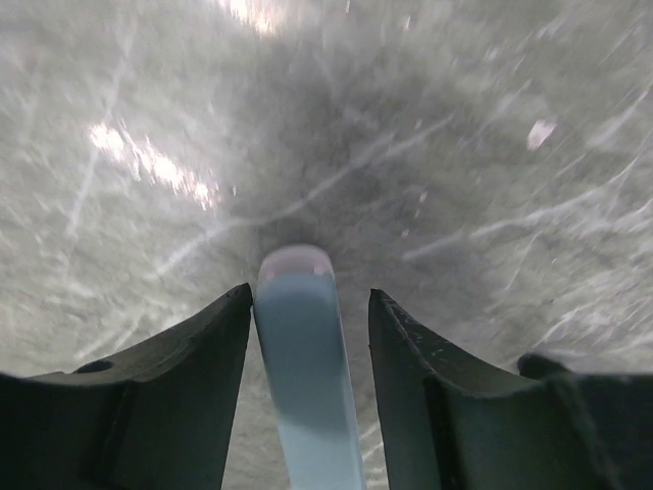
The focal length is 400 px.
The estimated depth of the point at x=150, y=61 from the camera is 13.0 cm.
The actual distance between the point at x=223, y=457 and the point at x=150, y=61 is close to 12.5 cm.
The picture puts the point at x=82, y=39 at a depth of 12.7 cm.
The camera sees the point at x=223, y=457 at a depth of 11.1 cm.
The distance between the lens and the point at x=159, y=286 is 16.3 cm.
Relative to the camera, the point at x=406, y=210 sits at a depth of 15.7 cm.
Along the camera's viewing axis, the point at x=173, y=418 is 7.5 cm out.
The depth of the point at x=339, y=350 is 13.3 cm.
